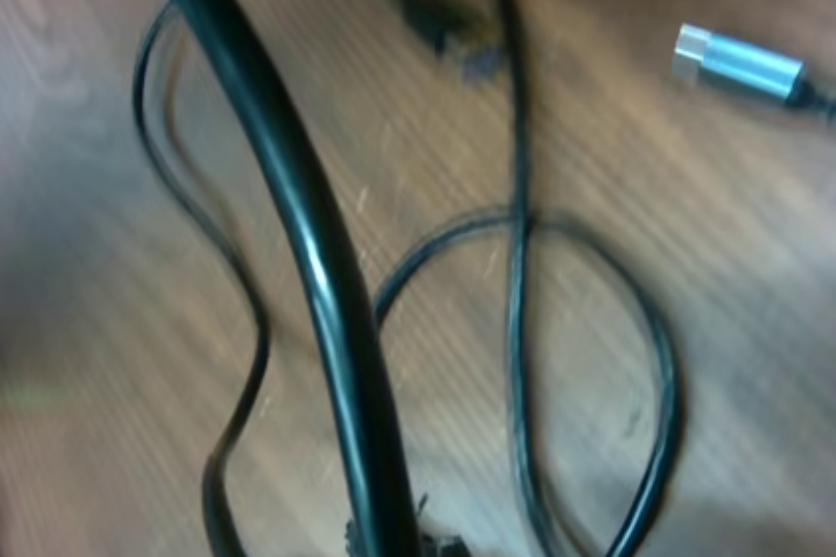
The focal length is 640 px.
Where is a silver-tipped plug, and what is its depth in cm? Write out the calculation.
Position in the image: (718, 60)
Endpoints: (677, 48), (804, 85)
Apparent span = sqrt((804 - 677)**2 + (85 - 48)**2) = 132 px
True span ~ 3.1 cm
Depth = focal length * true span / apparent span = 640 * 3.1 / 132 = 15.0 cm
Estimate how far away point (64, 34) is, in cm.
33.5
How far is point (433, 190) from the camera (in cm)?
19.5
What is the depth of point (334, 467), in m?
0.207
